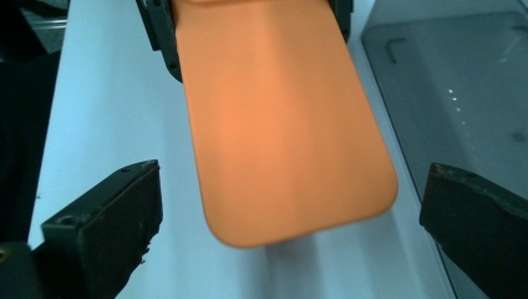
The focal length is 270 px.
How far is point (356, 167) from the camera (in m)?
0.091
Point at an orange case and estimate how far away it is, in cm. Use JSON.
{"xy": [298, 177], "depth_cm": 8.8}
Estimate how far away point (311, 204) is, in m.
0.086
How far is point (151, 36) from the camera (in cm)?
11.3
